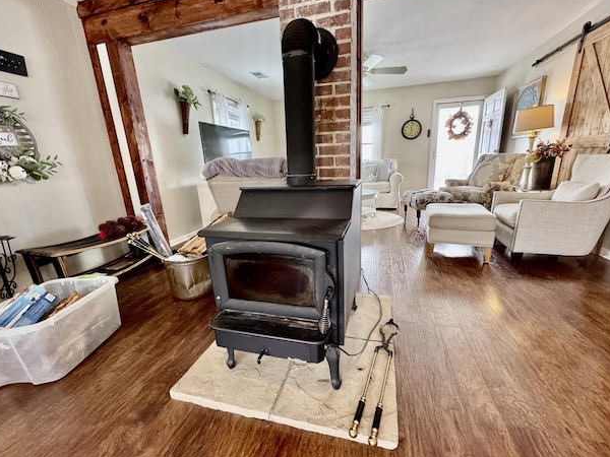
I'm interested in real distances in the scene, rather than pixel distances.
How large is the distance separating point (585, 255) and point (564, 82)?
2159mm

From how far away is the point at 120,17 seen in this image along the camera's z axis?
2.18 meters

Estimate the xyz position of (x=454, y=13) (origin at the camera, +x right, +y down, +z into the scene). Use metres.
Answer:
(1.49, -2.13, 2.64)

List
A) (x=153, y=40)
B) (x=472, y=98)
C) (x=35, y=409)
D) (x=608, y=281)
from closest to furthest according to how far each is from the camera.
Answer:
(x=35, y=409), (x=608, y=281), (x=153, y=40), (x=472, y=98)

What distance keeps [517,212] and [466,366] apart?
166cm

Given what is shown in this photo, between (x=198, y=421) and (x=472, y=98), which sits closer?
(x=198, y=421)

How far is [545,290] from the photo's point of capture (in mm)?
1854

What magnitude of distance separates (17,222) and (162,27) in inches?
69.6

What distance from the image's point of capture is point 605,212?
2032 millimetres

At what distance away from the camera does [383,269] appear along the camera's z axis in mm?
2327

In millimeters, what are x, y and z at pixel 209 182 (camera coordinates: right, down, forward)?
(-1035, -503, 2961)

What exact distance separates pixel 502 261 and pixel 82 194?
376cm

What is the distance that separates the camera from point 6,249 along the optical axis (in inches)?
73.7

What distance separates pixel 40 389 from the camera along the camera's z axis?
4.07ft

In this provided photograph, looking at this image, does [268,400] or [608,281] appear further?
[608,281]

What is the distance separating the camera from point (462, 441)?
91 centimetres

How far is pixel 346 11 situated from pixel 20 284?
2.85 m

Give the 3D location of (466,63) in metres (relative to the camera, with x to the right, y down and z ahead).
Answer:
(2.52, -2.58, 4.14)

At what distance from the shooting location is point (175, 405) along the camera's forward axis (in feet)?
3.69

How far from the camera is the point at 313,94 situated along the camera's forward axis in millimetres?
1391

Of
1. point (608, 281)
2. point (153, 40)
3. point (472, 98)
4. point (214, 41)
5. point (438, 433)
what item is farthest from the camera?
point (472, 98)

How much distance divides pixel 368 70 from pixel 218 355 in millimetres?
3785

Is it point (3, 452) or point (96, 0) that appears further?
point (96, 0)
